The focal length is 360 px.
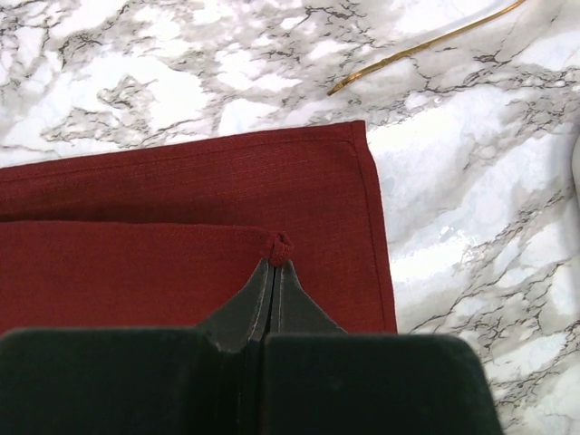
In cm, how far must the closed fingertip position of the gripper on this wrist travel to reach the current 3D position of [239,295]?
5.0

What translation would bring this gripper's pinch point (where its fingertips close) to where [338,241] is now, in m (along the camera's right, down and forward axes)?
(0.037, -0.006, 0.085)

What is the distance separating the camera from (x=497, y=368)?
259 millimetres

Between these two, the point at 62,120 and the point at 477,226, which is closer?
the point at 62,120

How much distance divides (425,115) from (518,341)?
177 millimetres

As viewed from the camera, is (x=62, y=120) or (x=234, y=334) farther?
(x=62, y=120)

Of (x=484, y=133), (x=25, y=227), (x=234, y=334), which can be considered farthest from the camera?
(x=484, y=133)

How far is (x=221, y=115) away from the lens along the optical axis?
21.7 centimetres

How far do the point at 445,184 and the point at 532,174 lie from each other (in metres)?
0.061

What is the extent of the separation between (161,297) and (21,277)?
0.083m

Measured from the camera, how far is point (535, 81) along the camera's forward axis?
0.227 m

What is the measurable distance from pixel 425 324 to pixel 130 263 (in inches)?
7.84

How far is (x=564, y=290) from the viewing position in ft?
0.828

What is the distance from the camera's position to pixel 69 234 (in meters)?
0.204

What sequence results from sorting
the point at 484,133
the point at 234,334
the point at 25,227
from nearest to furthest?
the point at 234,334, the point at 25,227, the point at 484,133

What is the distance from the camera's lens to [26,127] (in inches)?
8.25

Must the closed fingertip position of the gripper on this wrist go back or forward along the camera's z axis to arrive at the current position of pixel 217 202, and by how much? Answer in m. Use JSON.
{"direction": "forward", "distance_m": 0.075}

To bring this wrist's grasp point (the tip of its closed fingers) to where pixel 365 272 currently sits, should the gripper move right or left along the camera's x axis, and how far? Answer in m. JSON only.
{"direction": "right", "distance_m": 0.056}

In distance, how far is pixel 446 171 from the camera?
0.232 meters

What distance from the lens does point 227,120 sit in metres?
0.217

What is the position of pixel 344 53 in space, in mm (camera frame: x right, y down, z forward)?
(32, -103, 216)

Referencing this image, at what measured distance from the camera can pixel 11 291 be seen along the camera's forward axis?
0.209 metres

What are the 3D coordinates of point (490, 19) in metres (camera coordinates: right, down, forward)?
(0.120, -0.122, 0.212)

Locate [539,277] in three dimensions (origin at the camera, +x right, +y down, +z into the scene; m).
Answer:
(0.176, 0.040, 0.249)

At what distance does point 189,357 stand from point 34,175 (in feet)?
0.764

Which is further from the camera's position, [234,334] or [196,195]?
[196,195]

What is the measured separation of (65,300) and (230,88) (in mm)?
162
